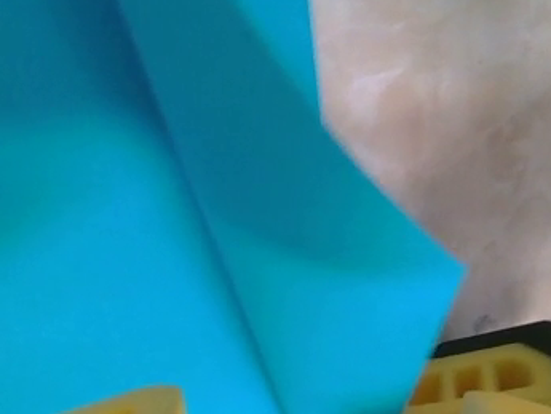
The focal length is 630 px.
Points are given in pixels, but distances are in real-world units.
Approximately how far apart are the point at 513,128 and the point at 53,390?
16.6cm

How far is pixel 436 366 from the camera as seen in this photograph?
0.16m

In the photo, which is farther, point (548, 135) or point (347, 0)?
point (548, 135)

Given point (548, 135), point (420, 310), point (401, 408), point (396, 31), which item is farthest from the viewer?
point (548, 135)

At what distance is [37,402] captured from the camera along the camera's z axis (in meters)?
0.13

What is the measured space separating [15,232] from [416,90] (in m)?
0.12

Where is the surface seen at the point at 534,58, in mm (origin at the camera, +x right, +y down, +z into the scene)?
(91, -52, 215)

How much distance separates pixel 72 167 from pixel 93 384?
47 millimetres

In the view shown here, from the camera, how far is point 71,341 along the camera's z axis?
13.2 centimetres

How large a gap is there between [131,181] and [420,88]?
0.304 feet

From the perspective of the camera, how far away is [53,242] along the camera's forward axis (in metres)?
0.13

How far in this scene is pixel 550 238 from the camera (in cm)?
24.3

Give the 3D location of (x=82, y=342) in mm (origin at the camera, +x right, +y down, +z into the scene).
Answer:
(-40, 28, 133)

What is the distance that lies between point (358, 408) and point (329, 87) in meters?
0.08

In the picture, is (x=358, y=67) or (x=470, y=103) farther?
(x=470, y=103)

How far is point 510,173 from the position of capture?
8.56 inches

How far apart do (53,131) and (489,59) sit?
14.0 cm

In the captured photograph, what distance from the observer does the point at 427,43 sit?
7.11 inches

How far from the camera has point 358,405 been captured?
148 millimetres

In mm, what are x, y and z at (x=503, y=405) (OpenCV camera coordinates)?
(30, 26, 82)

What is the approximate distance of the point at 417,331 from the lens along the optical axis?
130mm

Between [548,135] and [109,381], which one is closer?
[109,381]

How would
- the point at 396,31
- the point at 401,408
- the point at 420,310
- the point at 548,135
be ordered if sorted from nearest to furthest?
the point at 420,310 → the point at 401,408 → the point at 396,31 → the point at 548,135
